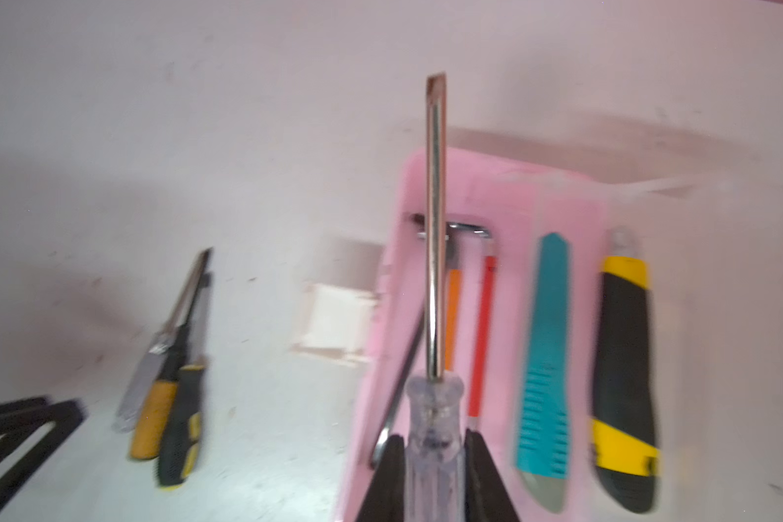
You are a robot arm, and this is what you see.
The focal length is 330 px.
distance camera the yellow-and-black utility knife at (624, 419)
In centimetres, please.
19.8 cm.
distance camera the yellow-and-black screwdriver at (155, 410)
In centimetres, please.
26.0 cm.
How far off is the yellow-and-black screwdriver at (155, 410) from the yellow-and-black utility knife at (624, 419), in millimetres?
340 mm.
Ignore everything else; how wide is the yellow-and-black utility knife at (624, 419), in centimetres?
3.4 cm.
